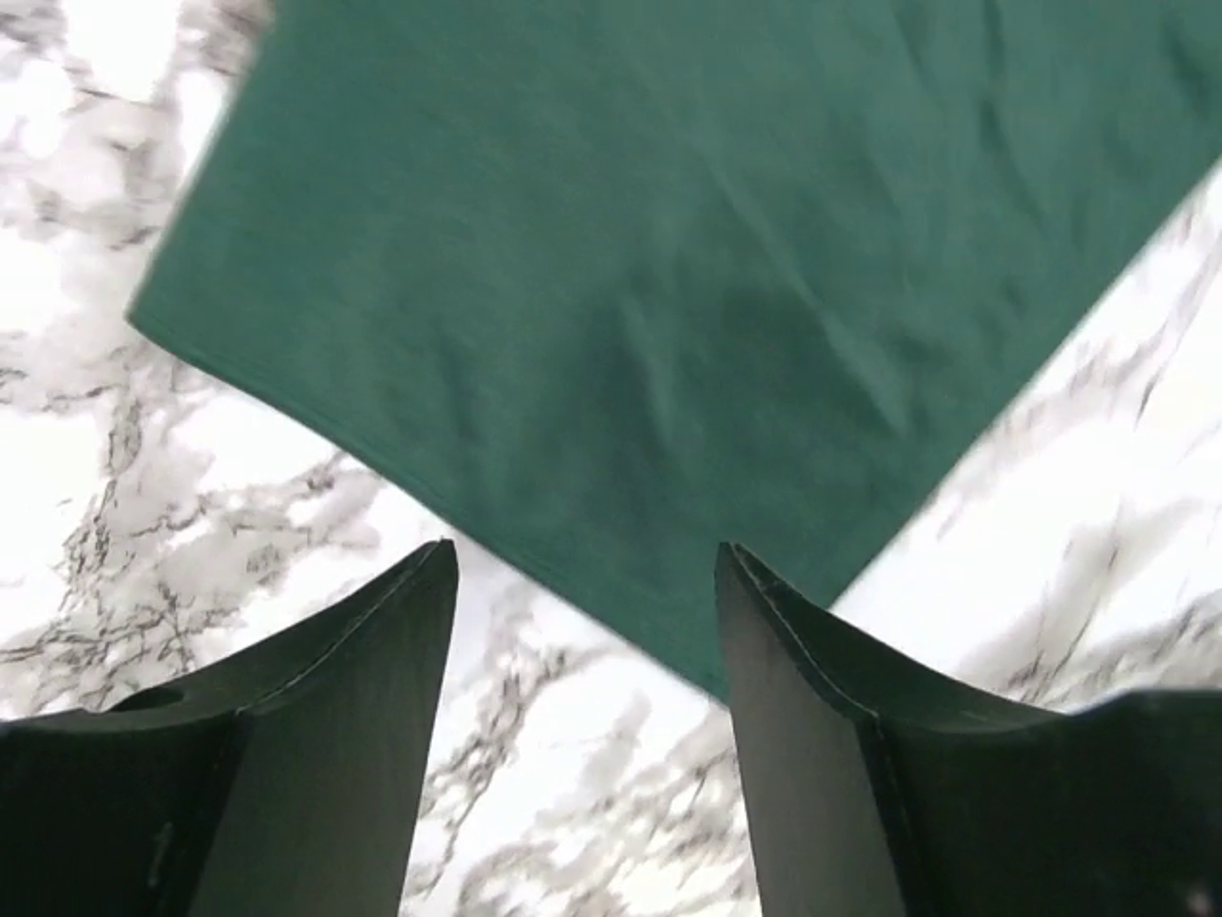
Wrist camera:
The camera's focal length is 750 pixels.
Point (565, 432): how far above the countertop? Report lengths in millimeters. 0 millimeters.
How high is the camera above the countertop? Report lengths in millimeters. 233 millimeters.
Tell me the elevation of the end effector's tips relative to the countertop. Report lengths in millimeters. 94 millimeters.
